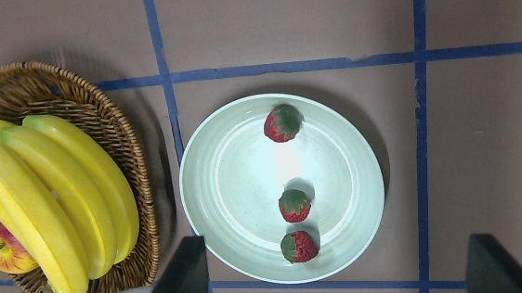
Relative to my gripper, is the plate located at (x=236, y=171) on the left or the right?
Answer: left
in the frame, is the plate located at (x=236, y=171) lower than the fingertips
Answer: no
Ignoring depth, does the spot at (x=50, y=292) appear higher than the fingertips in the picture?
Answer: no
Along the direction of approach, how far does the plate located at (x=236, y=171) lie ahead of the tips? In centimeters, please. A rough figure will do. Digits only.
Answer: 27
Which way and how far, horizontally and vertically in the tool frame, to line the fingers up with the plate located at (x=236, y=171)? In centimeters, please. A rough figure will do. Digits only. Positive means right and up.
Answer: [-9, -5]
